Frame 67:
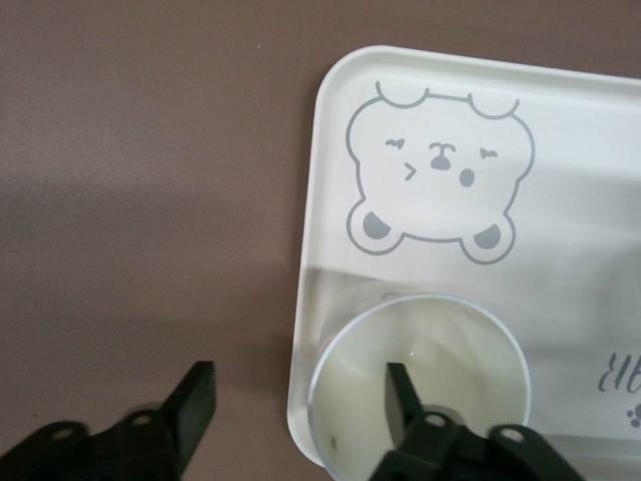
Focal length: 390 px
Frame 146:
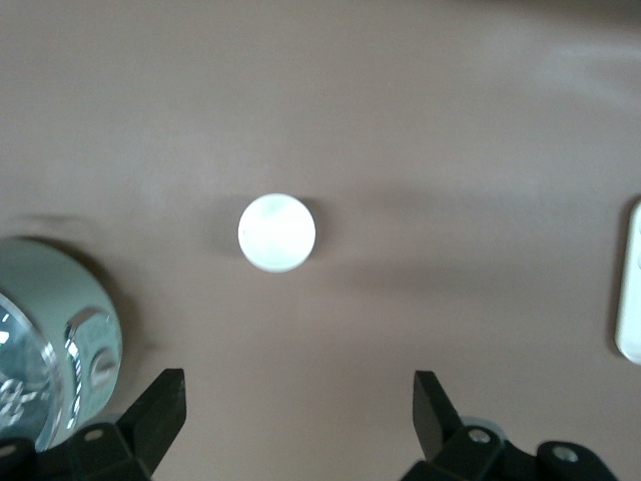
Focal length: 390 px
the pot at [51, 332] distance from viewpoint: 14.1 in
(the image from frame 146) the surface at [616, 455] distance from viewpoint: 21.2 in
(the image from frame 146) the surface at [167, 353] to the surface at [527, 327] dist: 18.4 in
